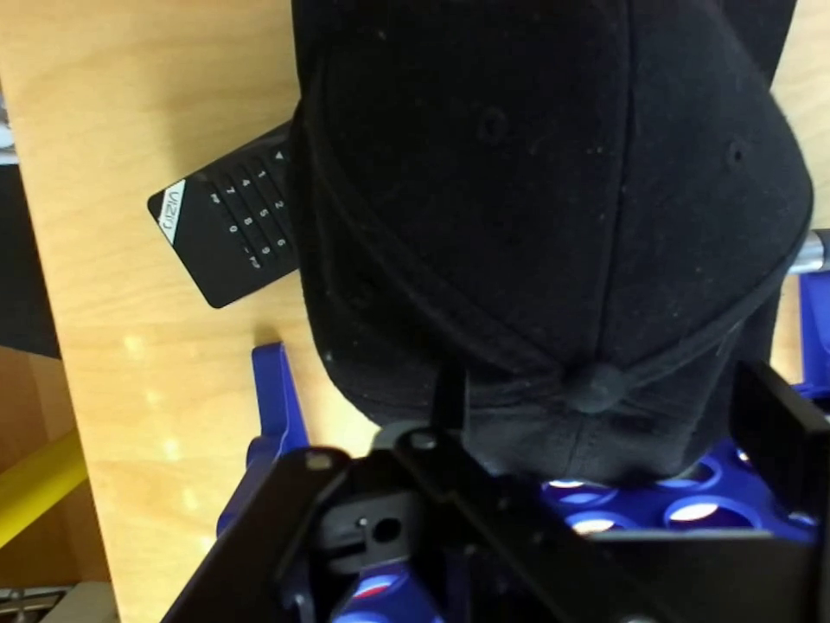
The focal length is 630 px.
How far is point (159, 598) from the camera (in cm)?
34.9
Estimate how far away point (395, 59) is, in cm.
17.4
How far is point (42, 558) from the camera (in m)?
1.23
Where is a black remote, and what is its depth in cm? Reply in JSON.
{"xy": [220, 210], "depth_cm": 26.9}
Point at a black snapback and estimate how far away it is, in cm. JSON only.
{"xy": [551, 183], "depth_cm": 15.6}
